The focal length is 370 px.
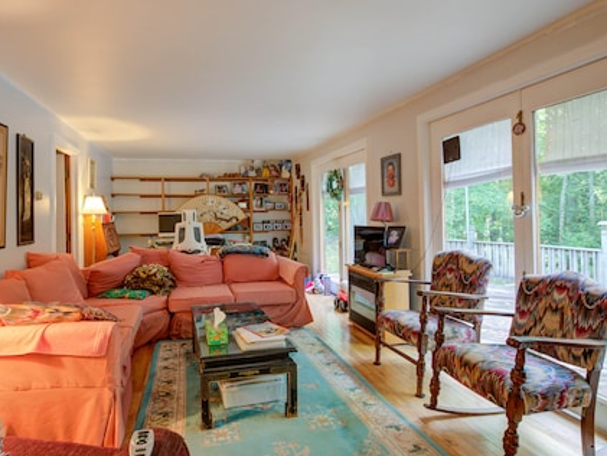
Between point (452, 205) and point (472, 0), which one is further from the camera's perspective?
point (452, 205)

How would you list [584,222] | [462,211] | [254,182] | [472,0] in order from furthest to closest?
[254,182] > [462,211] > [584,222] > [472,0]

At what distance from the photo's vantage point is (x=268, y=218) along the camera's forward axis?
7046 mm

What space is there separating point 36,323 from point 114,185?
16.7 feet

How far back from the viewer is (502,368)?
189 centimetres

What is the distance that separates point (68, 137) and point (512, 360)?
14.4ft

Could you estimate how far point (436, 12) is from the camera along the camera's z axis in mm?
1981

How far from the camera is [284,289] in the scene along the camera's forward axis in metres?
3.78

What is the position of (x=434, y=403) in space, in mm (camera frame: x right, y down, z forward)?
(753, 1027, 2338)

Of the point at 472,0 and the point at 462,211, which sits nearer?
the point at 472,0

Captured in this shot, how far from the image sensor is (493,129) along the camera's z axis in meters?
2.84

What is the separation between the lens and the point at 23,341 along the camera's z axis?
5.18ft

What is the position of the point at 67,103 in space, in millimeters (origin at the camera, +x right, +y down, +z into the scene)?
(-2162, -1137, 3107)

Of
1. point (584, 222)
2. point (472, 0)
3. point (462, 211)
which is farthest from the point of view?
point (462, 211)

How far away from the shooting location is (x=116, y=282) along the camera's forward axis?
340 cm

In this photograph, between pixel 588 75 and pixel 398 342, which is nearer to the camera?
pixel 588 75

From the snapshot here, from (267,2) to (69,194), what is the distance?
346cm

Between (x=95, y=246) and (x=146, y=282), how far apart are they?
158 centimetres

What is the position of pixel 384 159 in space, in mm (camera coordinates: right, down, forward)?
(821, -731, 3996)

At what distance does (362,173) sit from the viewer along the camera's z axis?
15.8 ft

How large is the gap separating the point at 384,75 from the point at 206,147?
11.0ft

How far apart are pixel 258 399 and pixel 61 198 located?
3.34 meters

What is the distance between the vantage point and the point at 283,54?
2.37 m
